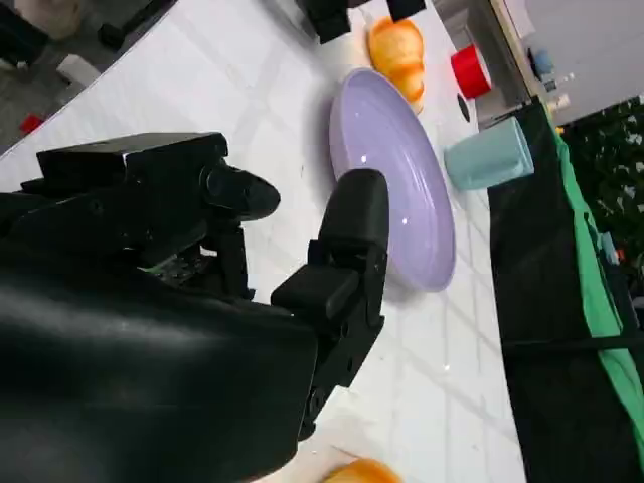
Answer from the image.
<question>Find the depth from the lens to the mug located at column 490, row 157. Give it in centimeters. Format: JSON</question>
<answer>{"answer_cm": 49}</answer>
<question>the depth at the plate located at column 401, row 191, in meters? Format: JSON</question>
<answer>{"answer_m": 0.38}</answer>
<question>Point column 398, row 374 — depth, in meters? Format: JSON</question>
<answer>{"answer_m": 0.30}</answer>
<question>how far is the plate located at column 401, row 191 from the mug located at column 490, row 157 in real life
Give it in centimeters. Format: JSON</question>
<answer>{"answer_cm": 18}</answer>
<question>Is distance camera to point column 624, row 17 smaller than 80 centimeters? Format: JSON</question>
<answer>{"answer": false}</answer>
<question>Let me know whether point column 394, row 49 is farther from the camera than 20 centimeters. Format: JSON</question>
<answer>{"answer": true}</answer>
